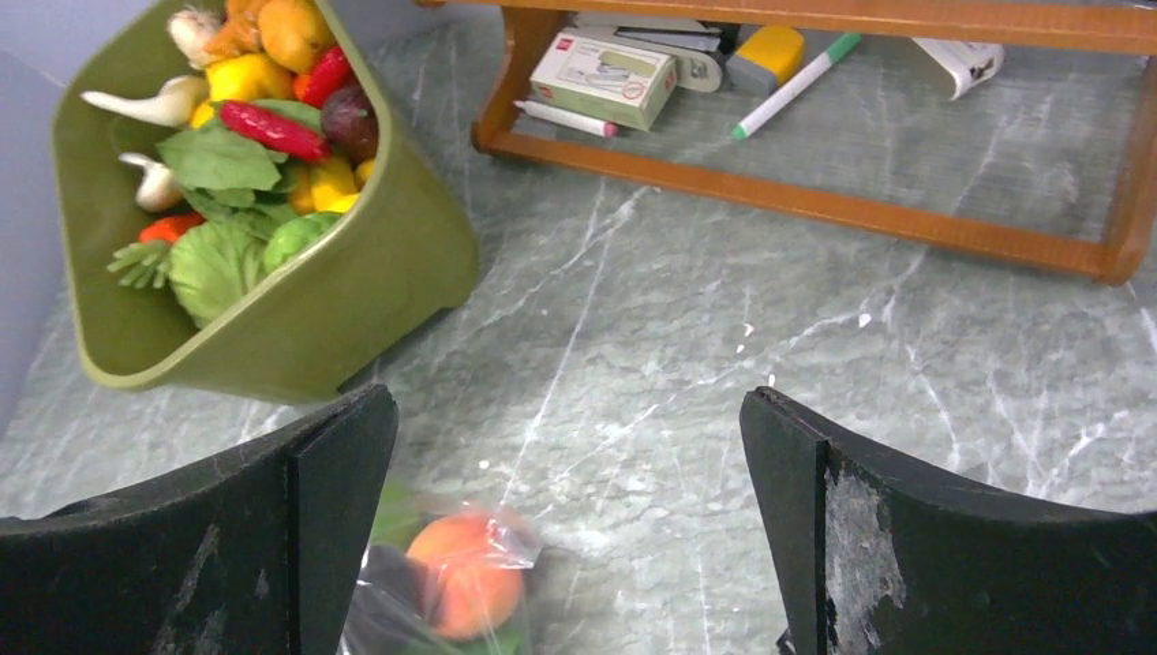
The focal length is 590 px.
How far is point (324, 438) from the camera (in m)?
0.11
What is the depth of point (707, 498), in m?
0.40
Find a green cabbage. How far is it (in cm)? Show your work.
Position in the image: (214, 255)
Endpoints: (174, 294), (254, 236)
Size in the image = sqrt((254 - 174)^2 + (294 - 236)^2) = 99 px
True size: about 7.8 cm
Depth = focal length * true size / size in the image = 590 * 7.8 / 99 = 46.5 cm
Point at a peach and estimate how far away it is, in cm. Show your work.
Position in the image: (471, 594)
Endpoints: (423, 598), (500, 554)
Size in the image = sqrt((500 - 423)^2 + (598 - 554)^2) = 89 px
True size: about 5.3 cm
Depth = focal length * true size / size in the image = 590 * 5.3 / 89 = 35.1 cm
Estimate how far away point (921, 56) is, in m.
0.42
